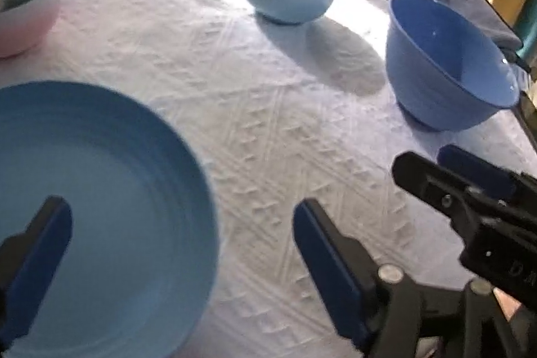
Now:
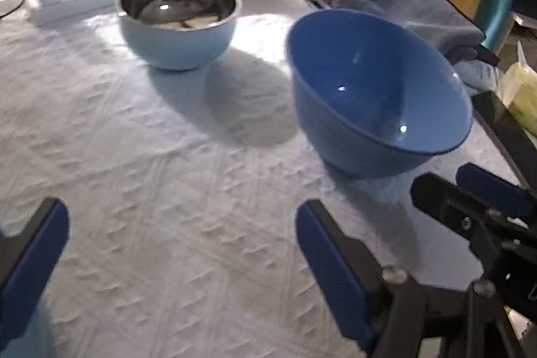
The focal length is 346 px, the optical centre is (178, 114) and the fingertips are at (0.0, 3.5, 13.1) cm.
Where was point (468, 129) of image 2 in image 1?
[517, 98]
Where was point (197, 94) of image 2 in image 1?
[301, 45]
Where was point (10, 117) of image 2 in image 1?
[130, 37]
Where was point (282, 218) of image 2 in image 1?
[378, 150]
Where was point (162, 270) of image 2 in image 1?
[290, 179]
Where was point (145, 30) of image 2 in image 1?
out of view
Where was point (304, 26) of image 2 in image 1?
[398, 0]
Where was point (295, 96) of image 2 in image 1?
[395, 52]
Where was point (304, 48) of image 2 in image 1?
[401, 17]
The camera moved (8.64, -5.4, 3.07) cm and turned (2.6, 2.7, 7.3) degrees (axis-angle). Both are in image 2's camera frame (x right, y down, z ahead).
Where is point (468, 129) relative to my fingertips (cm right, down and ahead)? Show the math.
In image 1: (517, 98)
Lens distortion: too large to triangulate
Estimated depth ≈ 18.1 cm
Right of the camera ≈ 20.6 cm
Down from the camera ≈ 1.1 cm
From the fingertips = (right, down, depth) - fingertips = (20.6, 1.1, 18.1) - (0.0, 3.5, 13.1) = (20.6, -2.4, 5.0) cm
Is that point where the fingertips would close? no
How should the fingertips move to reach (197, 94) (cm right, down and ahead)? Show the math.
In image 1: (301, 45)
Lens distortion: too large to triangulate
Estimated depth ≈ 32.4 cm
Right of the camera = (x - centre x) * depth / focal length = (197 - 178) * 32.4 / 346 = 1.8 cm
Down from the camera = (y - centre y) * depth / focal length = (94 - 114) * 32.4 / 346 = -1.9 cm
From the fingertips = (right, down, depth) - fingertips = (1.8, -1.9, 32.4) - (0.0, 3.5, 13.1) = (1.8, -5.4, 19.3) cm
Is that point where the fingertips would close? no
